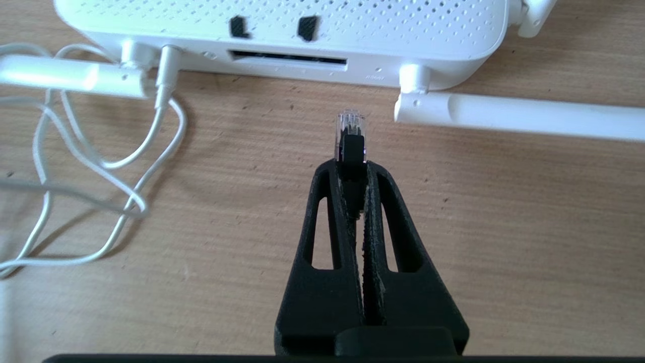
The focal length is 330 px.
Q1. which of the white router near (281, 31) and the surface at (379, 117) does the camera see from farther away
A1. the surface at (379, 117)

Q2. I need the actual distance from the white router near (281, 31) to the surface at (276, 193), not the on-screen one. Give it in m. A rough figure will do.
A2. 0.07 m

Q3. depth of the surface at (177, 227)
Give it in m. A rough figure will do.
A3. 0.17 m

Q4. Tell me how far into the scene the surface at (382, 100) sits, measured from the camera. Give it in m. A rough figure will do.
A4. 0.17 m

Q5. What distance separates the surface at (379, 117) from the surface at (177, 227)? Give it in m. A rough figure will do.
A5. 0.12 m

